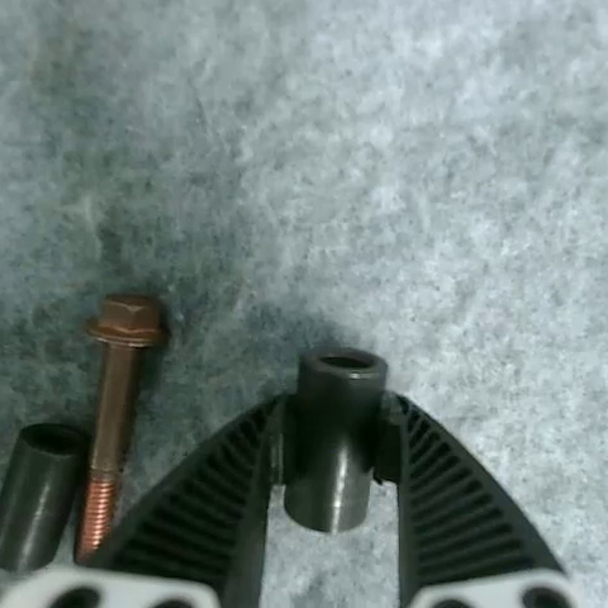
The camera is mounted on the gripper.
What's the distance to the dark cylindrical metal sleeve @ x=50, y=456 from the camera position? Tell me briefly. Answer: Roughly 14.2 centimeters from the viewpoint.
how far between the dark cylindrical metal sleeve @ x=50, y=456 and the bolt @ x=128, y=323
Tell me briefly. Answer: 3.9 centimeters or so.
I'm about to grab the dark cylindrical metal sleeve @ x=50, y=456. How wide is it? Tell me briefly. Answer: Best guess: 1.7 centimeters.
